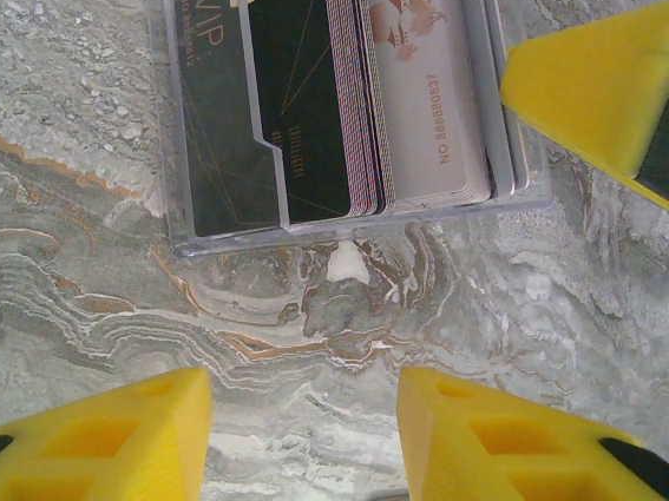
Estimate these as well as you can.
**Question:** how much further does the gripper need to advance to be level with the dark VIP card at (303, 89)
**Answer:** 6.1 cm

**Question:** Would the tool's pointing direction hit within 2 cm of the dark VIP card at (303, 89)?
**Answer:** No

